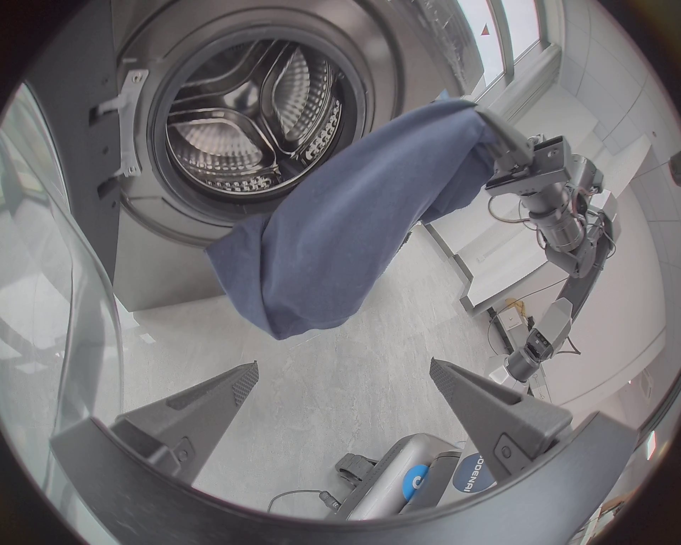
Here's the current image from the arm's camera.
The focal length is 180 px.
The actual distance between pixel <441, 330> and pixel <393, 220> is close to 124.5 centimetres.
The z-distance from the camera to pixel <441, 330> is 111.3 centimetres.
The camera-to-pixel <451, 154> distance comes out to 11.7 centimetres.
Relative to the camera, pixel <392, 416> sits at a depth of 57.1 centimetres.
